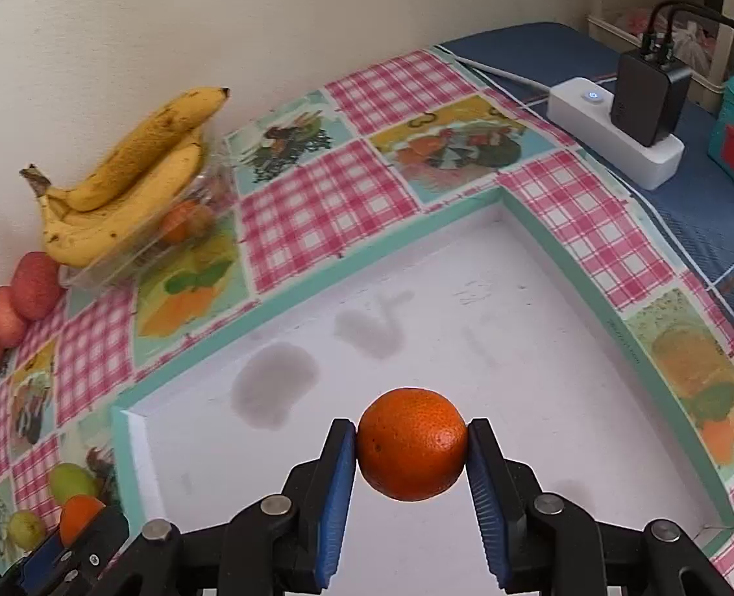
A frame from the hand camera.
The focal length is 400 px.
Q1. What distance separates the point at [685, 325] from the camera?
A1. 17.6 centimeters

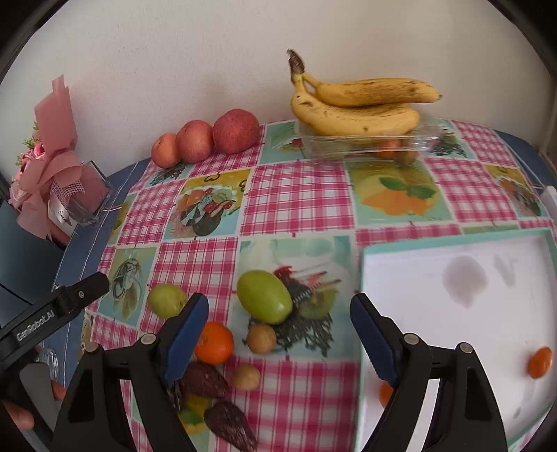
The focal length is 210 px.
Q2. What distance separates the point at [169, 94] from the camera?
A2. 30.8 centimeters

